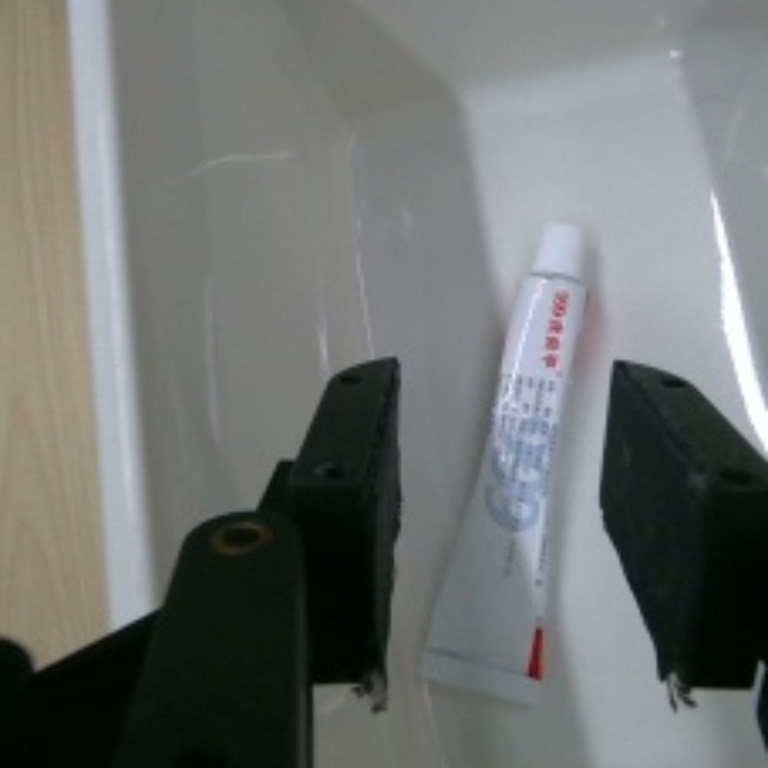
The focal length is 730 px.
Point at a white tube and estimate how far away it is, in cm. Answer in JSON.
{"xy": [486, 621], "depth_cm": 21.1}
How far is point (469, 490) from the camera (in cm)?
22.3
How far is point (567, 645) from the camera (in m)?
0.212
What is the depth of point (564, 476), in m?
0.221
